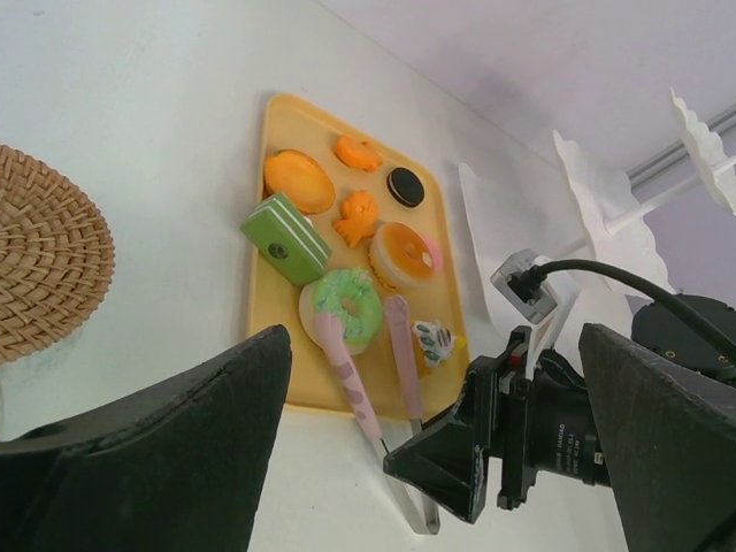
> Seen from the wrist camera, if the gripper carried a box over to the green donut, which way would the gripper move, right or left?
left
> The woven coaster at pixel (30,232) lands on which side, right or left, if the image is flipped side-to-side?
right
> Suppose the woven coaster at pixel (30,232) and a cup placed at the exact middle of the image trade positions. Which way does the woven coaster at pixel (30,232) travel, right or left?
right
